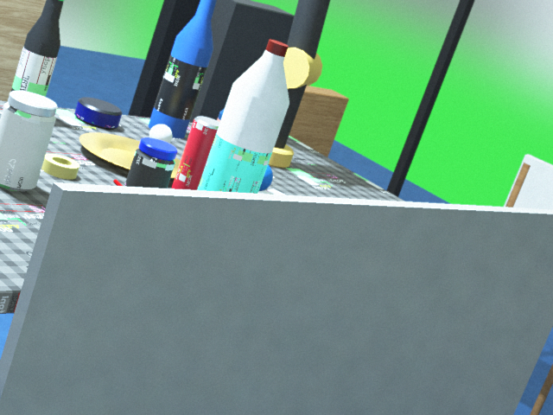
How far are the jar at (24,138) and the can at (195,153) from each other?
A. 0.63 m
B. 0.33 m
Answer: B. 0.33 m
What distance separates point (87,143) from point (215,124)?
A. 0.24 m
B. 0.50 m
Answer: A. 0.24 m
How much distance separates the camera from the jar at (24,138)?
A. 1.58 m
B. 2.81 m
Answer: A. 1.58 m
